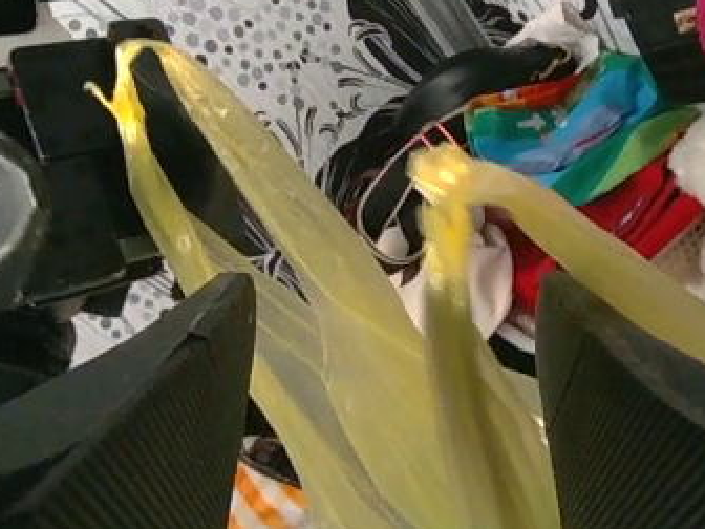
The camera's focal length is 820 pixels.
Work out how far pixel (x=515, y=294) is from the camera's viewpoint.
0.774 m

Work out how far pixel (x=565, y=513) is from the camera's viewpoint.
0.123 m

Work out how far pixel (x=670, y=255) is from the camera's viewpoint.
0.733 m

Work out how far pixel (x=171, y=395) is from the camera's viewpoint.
0.099 m

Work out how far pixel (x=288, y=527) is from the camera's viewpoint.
0.858 m

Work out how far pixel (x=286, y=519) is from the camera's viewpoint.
0.862 m

